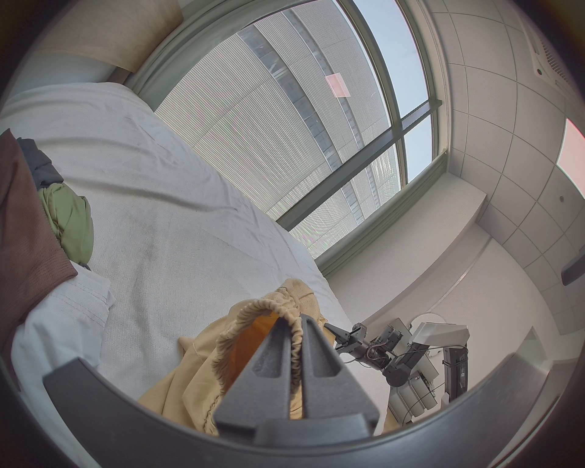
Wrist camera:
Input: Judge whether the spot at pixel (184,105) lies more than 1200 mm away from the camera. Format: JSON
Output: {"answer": false}
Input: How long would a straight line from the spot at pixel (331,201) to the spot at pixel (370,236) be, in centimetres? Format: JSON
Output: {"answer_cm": 80.6}
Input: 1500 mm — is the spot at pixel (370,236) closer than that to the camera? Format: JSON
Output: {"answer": false}
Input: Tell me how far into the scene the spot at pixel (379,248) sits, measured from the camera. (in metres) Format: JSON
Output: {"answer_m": 1.929}
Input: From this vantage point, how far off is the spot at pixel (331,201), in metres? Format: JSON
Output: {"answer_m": 1.529}
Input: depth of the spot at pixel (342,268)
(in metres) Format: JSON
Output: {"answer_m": 2.054}
